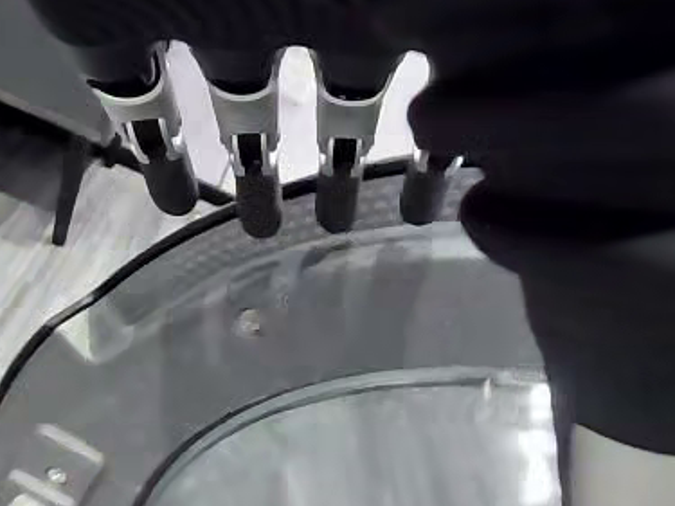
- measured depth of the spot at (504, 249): 7 centimetres
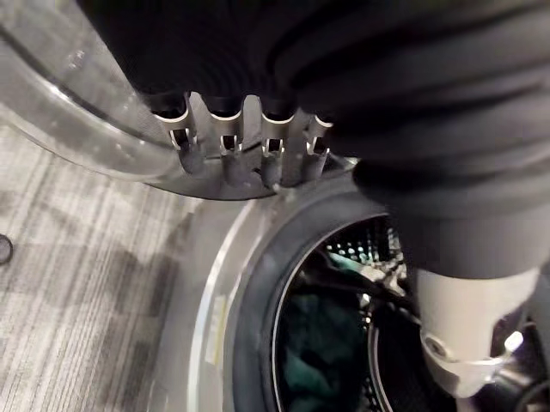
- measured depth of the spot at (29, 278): 46 centimetres
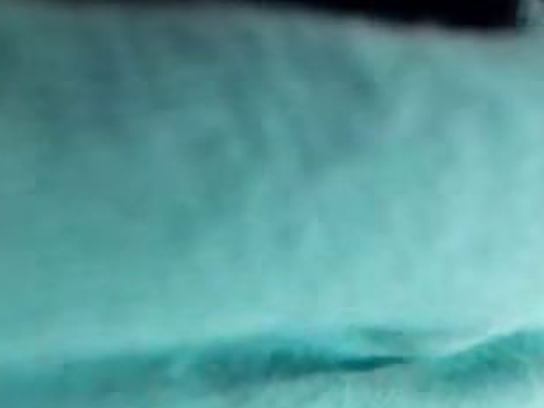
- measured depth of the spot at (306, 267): 6 centimetres
